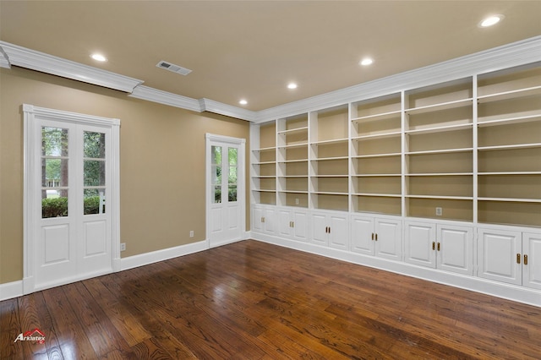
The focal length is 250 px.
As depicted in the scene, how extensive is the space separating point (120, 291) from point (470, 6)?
16.0ft

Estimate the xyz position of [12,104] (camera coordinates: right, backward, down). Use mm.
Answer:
(-3166, -3086, -928)

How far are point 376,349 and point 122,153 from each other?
421cm

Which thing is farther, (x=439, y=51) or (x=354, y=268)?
(x=354, y=268)

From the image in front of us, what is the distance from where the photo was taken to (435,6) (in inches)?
88.7

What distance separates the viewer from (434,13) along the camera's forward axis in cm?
236

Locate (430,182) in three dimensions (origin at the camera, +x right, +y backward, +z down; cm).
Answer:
(243, -381, 3)

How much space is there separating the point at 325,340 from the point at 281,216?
3285mm

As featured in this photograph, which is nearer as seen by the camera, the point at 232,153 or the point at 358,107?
the point at 358,107

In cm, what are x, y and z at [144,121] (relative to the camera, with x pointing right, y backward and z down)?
(-214, -430, -100)

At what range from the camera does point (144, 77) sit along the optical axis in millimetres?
3799

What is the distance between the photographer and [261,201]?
622cm

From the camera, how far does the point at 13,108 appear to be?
3092mm

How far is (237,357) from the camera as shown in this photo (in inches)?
80.5

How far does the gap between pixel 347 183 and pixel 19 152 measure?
16.0 feet

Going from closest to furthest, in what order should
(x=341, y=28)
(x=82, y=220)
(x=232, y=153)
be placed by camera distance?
(x=341, y=28) < (x=82, y=220) < (x=232, y=153)

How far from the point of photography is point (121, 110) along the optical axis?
4.02 meters

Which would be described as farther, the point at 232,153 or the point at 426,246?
the point at 232,153

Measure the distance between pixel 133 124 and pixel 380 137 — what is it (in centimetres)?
414

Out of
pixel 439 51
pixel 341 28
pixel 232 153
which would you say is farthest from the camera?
pixel 232 153

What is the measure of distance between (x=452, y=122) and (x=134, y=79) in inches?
187

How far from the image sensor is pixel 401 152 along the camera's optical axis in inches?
151

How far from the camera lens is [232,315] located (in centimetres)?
265
